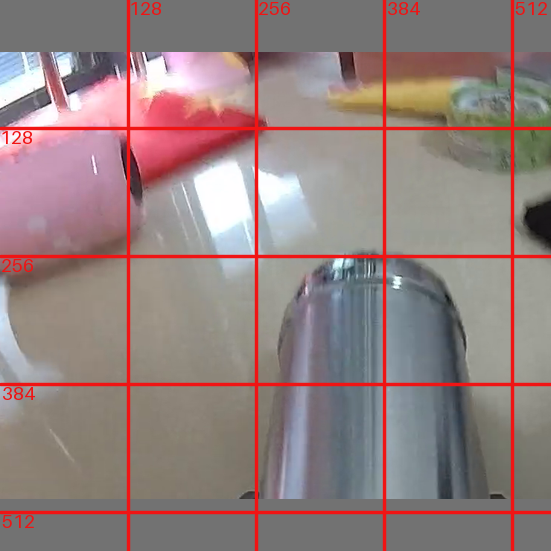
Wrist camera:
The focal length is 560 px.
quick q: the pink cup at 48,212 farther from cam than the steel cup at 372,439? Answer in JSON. {"estimate": true}
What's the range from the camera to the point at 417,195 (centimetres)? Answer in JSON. {"estimate_cm": 33.1}
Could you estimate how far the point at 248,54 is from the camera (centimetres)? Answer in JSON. {"estimate_cm": 69.4}
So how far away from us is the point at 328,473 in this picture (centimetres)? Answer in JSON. {"estimate_cm": 10.8}
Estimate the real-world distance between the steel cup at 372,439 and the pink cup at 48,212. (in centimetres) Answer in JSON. {"estimate_cm": 27.9}
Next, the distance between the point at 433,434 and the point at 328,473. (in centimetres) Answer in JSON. {"estimate_cm": 2.5}
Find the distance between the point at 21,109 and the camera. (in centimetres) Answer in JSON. {"estimate_cm": 76.2}
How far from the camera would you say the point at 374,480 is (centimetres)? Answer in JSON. {"estimate_cm": 10.3}
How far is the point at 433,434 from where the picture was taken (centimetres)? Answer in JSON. {"estimate_cm": 11.2}
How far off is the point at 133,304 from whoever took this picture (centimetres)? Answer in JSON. {"estimate_cm": 29.8}
